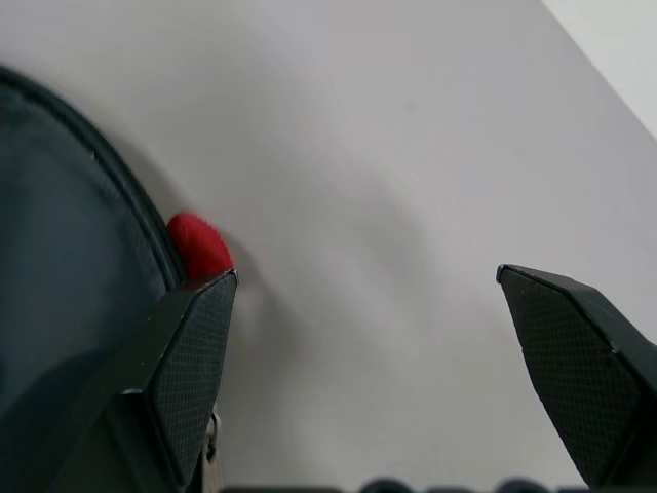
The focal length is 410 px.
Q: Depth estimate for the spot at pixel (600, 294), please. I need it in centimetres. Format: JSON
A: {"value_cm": 8}
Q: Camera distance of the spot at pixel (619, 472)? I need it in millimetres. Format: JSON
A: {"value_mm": 63}
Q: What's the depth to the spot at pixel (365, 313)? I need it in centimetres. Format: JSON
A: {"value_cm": 15}
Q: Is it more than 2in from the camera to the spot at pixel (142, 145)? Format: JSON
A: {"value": true}
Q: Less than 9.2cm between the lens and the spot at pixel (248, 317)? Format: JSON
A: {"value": false}
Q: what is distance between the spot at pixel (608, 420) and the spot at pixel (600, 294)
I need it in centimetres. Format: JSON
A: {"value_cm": 2}
